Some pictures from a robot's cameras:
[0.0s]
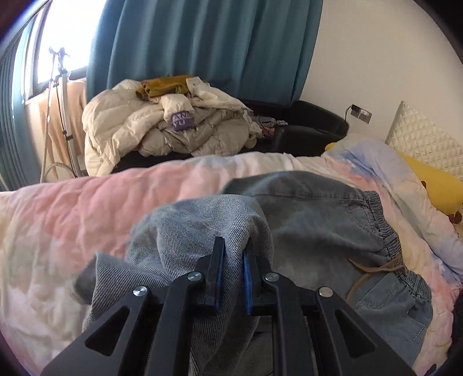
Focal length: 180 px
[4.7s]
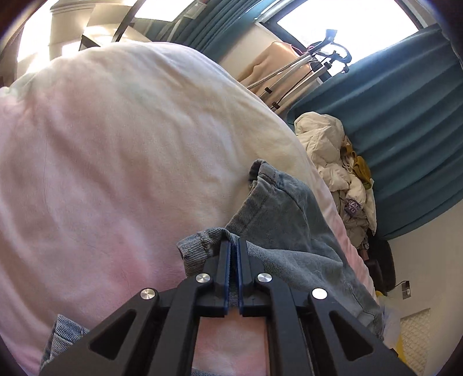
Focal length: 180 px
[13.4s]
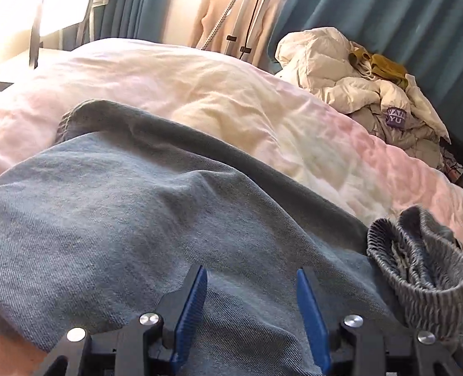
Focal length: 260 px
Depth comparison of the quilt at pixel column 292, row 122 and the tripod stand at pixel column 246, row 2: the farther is the tripod stand.
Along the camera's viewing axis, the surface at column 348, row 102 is 32.6 inches out.
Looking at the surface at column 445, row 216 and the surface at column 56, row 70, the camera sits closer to the surface at column 56, row 70.
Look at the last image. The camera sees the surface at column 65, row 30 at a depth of 44.8 inches.
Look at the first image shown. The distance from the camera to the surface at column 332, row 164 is 20.9 inches.
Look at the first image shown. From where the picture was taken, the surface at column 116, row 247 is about 7.7 inches away.
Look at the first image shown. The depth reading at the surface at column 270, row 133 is 42.2 inches.
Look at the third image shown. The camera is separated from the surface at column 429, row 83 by 42.8 inches.
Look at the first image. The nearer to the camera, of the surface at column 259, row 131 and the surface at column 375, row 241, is the surface at column 375, row 241.
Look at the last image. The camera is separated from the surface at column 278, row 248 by 7.2 inches.
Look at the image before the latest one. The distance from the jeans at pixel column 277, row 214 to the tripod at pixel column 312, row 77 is 37.2 inches.
